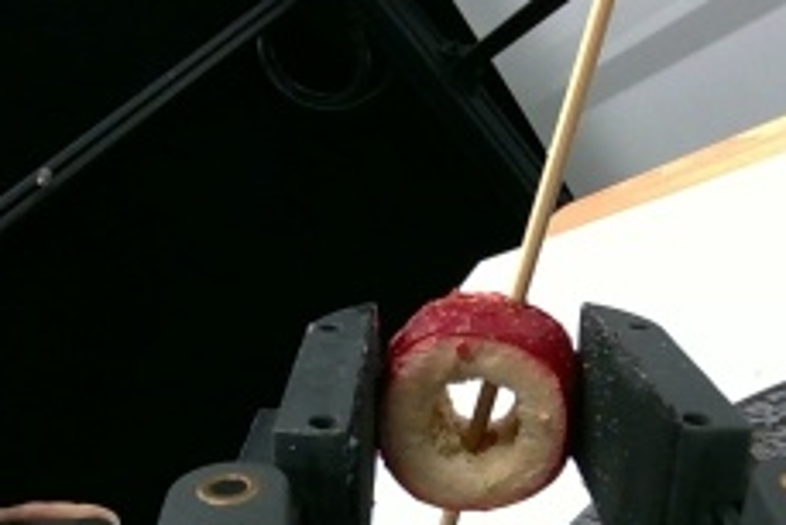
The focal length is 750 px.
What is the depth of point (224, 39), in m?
1.36
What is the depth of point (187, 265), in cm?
130.4
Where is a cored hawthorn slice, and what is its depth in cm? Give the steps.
Position in the image: (485, 341)
Opposite edges: (468, 507), (487, 292)
Span in the image = √((487 − 468)² + (507 − 292)²) = 216 px
Actual span ≈ 3.0 cm
Depth = focal length × actual span ÷ span in the image = 750 × 3.0 ÷ 216 = 10.4 cm
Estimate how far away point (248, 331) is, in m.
1.36
